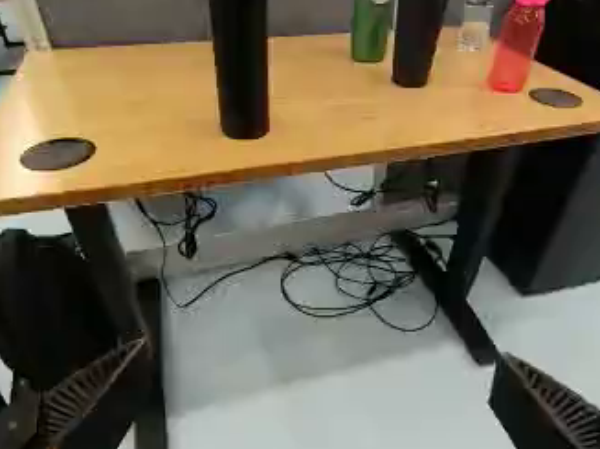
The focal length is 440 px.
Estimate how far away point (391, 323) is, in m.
1.286
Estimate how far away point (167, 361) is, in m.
1.167
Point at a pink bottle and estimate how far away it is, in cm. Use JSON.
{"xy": [520, 39], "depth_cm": 76.2}
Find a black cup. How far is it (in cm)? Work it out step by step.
Pixel: (421, 35)
Edges: (394, 30), (438, 34)
Size in the image = sqrt((438 - 394)^2 + (34 - 30)^2) = 44 px
Physical size ≈ 7.6 cm
Depth = focal length * physical size / size in the image = 440 * 7.6 / 44 = 76.0 cm
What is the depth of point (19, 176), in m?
0.555
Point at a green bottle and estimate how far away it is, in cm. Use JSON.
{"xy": [373, 8], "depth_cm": 86.1}
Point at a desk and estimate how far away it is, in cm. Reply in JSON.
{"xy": [145, 143], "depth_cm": 63.0}
